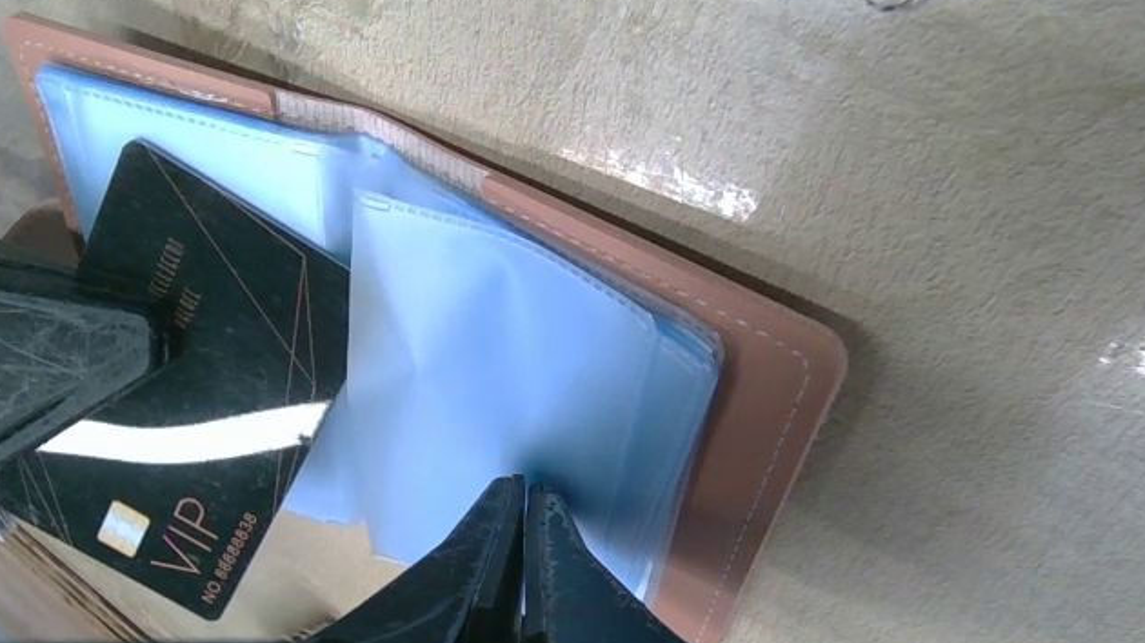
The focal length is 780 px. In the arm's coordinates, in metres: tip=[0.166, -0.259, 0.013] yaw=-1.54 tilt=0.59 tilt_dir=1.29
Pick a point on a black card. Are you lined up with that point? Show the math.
Black card: pixel (153, 487)
Spot straight below the gripper: (550, 475)
Offset right in the image ≈ -0.067 m
Offset up in the image ≈ -0.004 m
Image right, in the arm's axes = (cos(yaw), sin(yaw)) = (cos(-1.54), sin(-1.54)) = (0.031, -1.000)
Image up, in the arm's axes = (-sin(yaw), cos(yaw)) = (1.000, 0.031)
Move = offset right × image right + offset up × image up = -0.067 × (0.031, -1.000) + (-0.004) × (1.000, 0.031) = (-0.006, 0.067) m
New position = tip + move = (0.166, -0.259) + (-0.006, 0.067) = (0.160, -0.192) m
Distance to move = √((-0.006)² + 0.067²) = 0.067 m
Lined up (within 0.02 m)? 0.067 ≥ 0.02, so no
